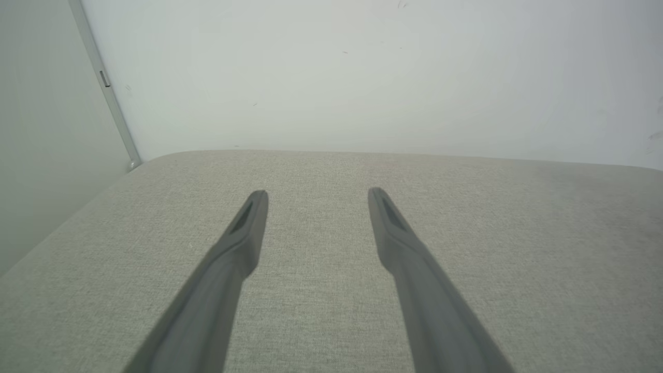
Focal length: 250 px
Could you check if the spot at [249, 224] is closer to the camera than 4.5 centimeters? no
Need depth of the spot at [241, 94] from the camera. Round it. 61 centimeters
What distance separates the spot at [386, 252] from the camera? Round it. 8 centimeters
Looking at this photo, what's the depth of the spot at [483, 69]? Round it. 56 centimeters
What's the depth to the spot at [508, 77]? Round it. 56 centimeters
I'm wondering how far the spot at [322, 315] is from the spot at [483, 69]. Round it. 61 centimeters
